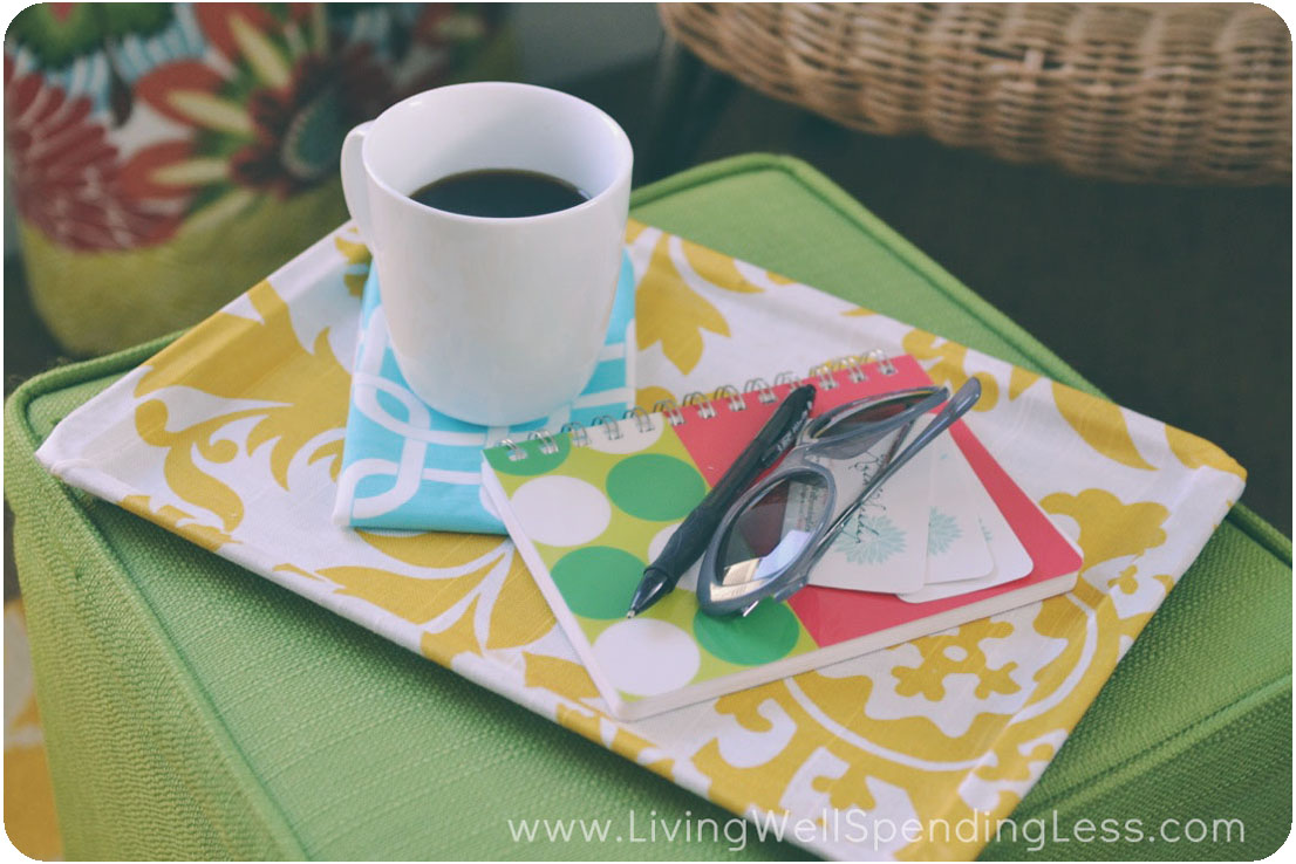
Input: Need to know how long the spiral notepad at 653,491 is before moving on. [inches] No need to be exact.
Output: It measures roughly 7 in.
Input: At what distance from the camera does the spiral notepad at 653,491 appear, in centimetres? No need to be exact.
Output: It's about 59 cm away.
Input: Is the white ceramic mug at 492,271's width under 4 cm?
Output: no
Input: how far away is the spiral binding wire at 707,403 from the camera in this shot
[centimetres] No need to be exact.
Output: Around 62 cm.
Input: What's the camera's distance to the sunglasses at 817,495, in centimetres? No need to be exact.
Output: It's about 58 cm away.
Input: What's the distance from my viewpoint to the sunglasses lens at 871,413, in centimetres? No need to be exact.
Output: The depth is 61 cm.
